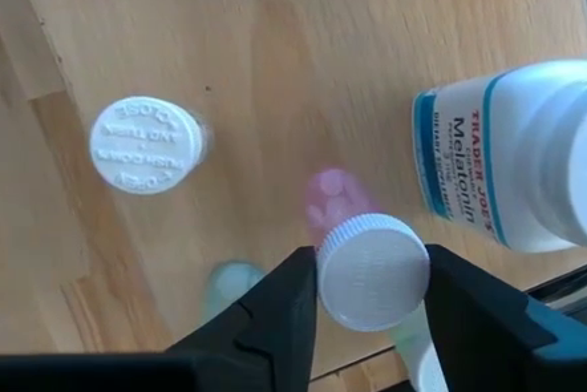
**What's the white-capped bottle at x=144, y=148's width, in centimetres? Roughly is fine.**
2

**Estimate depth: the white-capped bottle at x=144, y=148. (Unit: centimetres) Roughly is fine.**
8

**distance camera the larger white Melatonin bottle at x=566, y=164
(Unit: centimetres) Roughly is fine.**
8

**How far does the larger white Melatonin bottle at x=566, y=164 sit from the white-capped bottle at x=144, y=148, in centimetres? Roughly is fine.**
8

